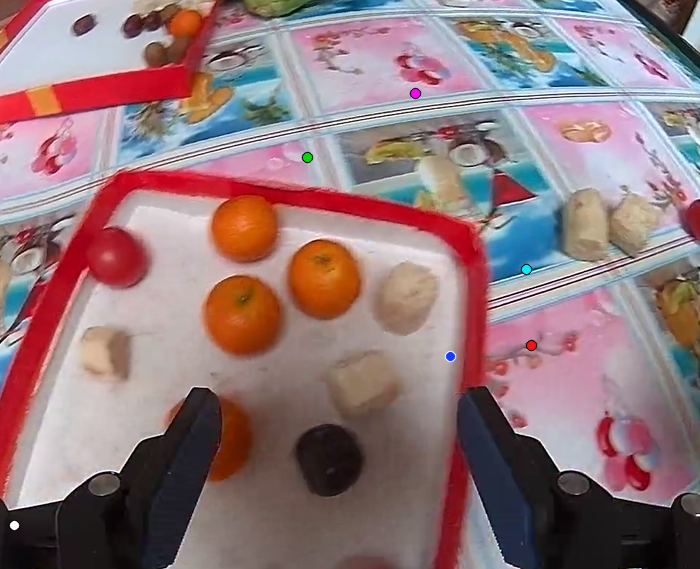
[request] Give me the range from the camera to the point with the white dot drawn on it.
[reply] Its depth is about 0.059 m.
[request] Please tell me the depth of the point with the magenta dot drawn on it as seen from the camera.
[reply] It's 0.301 m away.
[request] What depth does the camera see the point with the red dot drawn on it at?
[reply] Somewhere near 0.210 m.
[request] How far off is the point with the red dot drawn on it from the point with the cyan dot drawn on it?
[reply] About 0.045 m.
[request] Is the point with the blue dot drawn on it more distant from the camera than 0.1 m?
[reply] Yes.
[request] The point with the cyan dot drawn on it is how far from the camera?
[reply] The camera is 0.232 m from the point with the cyan dot drawn on it.
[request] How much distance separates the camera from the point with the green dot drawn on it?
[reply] The camera is 0.267 m from the point with the green dot drawn on it.
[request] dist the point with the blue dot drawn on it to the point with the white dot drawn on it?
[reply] ~0.184 m
